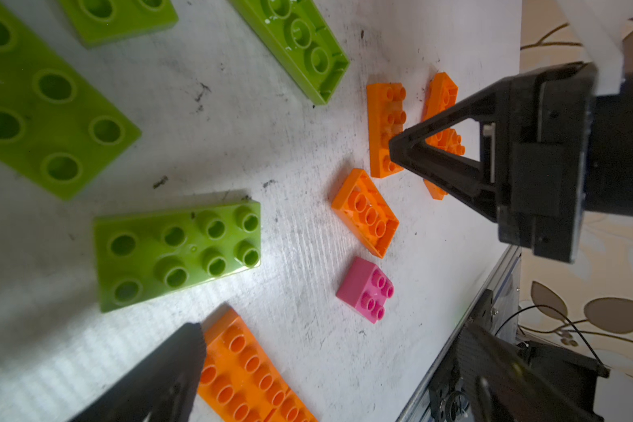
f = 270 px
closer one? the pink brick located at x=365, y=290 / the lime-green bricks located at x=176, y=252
The lime-green bricks is nearer.

